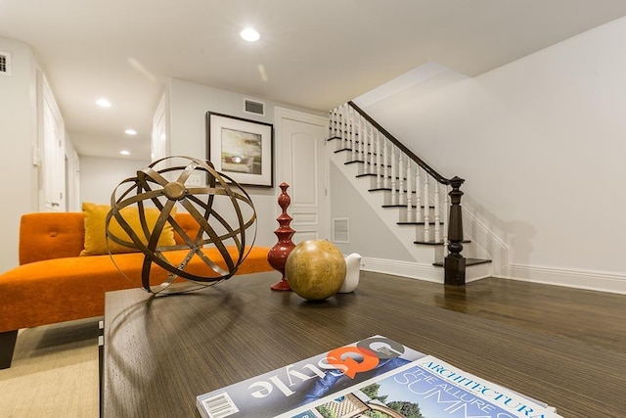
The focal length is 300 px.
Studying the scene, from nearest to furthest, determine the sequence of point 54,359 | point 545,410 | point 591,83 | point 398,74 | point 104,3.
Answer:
point 545,410, point 54,359, point 104,3, point 591,83, point 398,74

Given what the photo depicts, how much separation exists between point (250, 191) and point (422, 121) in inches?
95.5

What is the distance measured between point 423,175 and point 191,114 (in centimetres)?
295

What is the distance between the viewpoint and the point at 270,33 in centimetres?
263

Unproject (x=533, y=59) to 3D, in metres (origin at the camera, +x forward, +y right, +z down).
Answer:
(2.97, 2.18, -1.48)

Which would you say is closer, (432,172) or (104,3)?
(104,3)

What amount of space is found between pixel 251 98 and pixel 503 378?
13.1 feet

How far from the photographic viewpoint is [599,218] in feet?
8.50

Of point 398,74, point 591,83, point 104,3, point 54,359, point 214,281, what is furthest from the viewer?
point 398,74

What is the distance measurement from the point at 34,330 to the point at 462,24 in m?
3.92

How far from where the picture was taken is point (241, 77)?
11.3 feet

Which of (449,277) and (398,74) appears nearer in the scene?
(449,277)

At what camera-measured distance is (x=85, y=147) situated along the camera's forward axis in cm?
658

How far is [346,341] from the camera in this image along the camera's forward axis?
59 cm

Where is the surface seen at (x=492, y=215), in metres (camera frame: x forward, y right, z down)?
(3.26, 1.94, 0.07)

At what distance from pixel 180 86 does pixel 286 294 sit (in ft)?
10.8

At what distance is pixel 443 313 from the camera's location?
77cm

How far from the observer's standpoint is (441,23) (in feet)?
8.23

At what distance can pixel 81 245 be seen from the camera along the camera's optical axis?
7.09 feet

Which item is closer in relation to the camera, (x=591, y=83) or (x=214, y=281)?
(x=214, y=281)

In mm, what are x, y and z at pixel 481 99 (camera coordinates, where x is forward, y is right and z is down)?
(3391, 1901, -1234)

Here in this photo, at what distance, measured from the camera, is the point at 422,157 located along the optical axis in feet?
13.0

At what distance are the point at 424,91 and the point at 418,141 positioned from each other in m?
0.64
